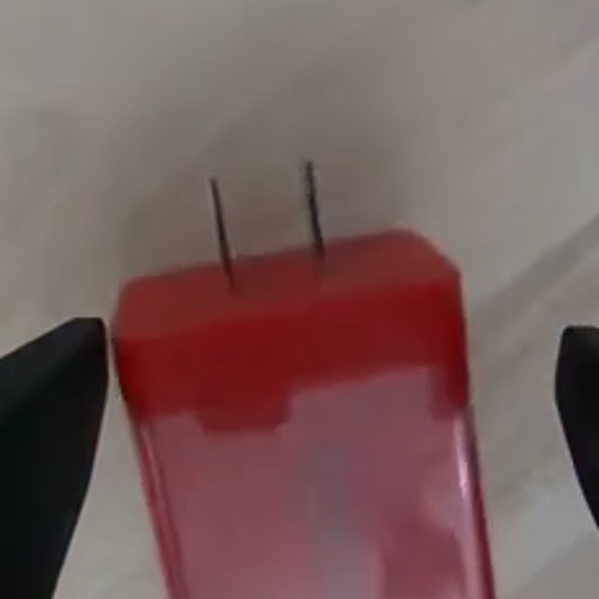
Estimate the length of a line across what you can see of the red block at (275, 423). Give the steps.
Actual size ~ 4.3 cm
Edge pixels: (136, 439), (467, 403)
Size in the image = sqrt((467 - 136)**2 + (439 - 403)**2) = 333 px
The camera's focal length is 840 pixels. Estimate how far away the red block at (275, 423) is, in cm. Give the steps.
Depth = focal length * actual size / size in the image = 840 * 4.3 / 333 = 10.8 cm
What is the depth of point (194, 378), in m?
0.106
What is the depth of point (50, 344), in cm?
9.6
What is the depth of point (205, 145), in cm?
12.6
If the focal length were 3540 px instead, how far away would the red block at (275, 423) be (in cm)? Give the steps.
Depth = focal length * actual size / size in the image = 3540 * 4.3 / 333 = 45.7 cm
